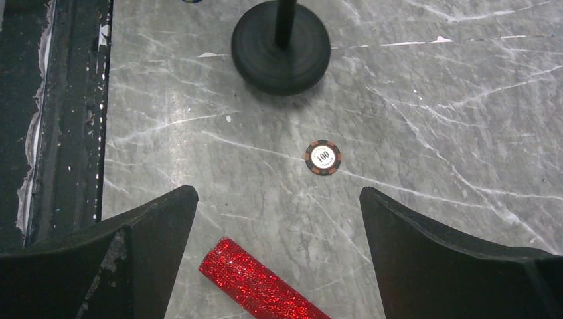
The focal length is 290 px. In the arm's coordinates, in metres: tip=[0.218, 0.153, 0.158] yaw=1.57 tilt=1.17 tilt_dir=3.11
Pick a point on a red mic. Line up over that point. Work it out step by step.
Red mic: at (255, 286)
Going straight down, the gripper lands at: (271, 220)
Gap right in the picture: about -0.013 m
Gap up in the picture: about -0.059 m
Picture right, in the arm's axes = (cos(yaw), sin(yaw)) = (cos(1.57), sin(1.57)) = (0.001, 1.000)
Picture up, in the arm's axes = (-sin(yaw), cos(yaw)) = (-1.000, 0.001)
Move = gap right * picture right + gap up * picture up = -0.013 * (0.001, 1.000) + (-0.059) * (-1.000, 0.001) = (0.059, -0.013) m
New position = tip + move = (0.218, 0.153) + (0.059, -0.013) = (0.277, 0.140) m
Distance to move = sqrt(0.059^2 + (-0.013)^2) = 0.060 m
Lined up to begin with (within 0.02 m)? 0.060 >= 0.02, so no
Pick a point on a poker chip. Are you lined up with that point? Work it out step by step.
Poker chip: at (323, 157)
Going straight down, the gripper lands at: (271, 220)
Gap right in the picture: about 0.056 m
Gap up in the picture: about 0.067 m
Picture right, in the arm's axes = (cos(yaw), sin(yaw)) = (cos(1.57), sin(1.57)) = (0.001, 1.000)
Picture up, in the arm's axes = (-sin(yaw), cos(yaw)) = (-1.000, 0.001)
Move = gap right * picture right + gap up * picture up = 0.056 * (0.001, 1.000) + 0.067 * (-1.000, 0.001) = (-0.067, 0.056) m
New position = tip + move = (0.218, 0.153) + (-0.067, 0.056) = (0.151, 0.209) m
Distance to move = sqrt((-0.067)^2 + 0.056^2) = 0.087 m
Lined up (within 0.02 m)? 0.087 >= 0.02, so no
